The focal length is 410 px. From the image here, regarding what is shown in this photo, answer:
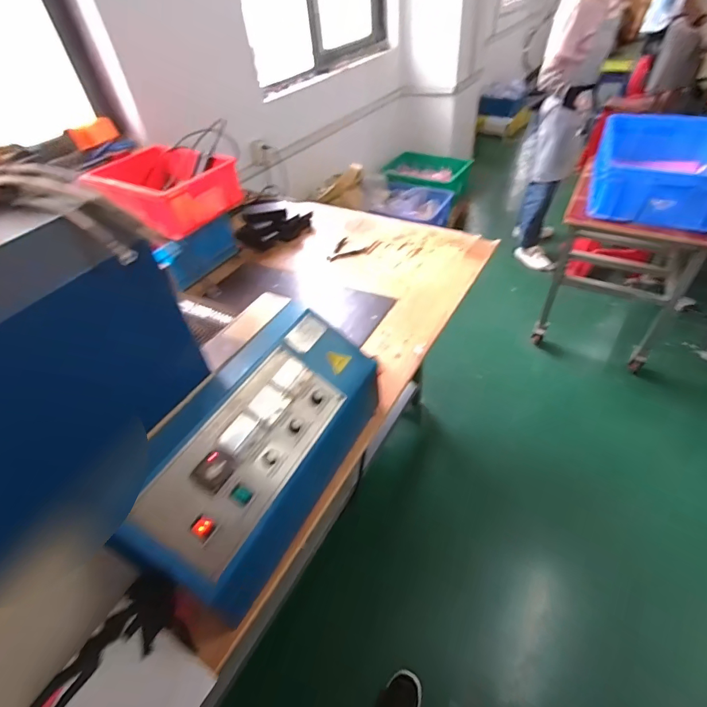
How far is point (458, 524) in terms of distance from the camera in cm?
229.1

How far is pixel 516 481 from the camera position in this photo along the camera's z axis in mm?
2153

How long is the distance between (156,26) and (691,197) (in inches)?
70.84

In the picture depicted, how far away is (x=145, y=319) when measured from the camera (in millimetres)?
557

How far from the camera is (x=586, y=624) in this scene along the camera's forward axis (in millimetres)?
1772

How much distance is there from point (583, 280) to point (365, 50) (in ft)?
5.792

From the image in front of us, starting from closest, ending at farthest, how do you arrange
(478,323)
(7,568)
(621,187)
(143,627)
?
(7,568)
(143,627)
(621,187)
(478,323)

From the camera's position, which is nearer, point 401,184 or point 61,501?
point 61,501

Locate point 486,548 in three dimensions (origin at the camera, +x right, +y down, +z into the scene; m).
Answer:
(0.698, 1.024, 2.139)

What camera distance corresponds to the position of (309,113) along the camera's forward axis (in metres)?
2.104

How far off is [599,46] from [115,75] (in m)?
1.998

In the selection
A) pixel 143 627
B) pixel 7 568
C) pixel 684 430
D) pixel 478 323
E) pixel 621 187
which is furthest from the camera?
pixel 478 323

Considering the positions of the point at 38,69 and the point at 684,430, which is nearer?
the point at 38,69

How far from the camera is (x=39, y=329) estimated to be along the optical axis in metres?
0.439

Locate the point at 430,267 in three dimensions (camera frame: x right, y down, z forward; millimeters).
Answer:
(241, -270, 1283)

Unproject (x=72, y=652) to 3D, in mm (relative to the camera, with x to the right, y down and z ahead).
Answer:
(-414, 441, 600)

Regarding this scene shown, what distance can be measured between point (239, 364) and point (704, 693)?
1.893m

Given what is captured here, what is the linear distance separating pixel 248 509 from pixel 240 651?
2.161 feet

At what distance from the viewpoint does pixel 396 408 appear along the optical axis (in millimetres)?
1480

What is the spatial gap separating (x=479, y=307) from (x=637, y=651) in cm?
175.5

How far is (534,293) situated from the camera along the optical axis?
7.754 ft

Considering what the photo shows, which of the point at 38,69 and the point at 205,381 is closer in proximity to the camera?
the point at 205,381

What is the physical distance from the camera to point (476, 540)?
218.8 cm
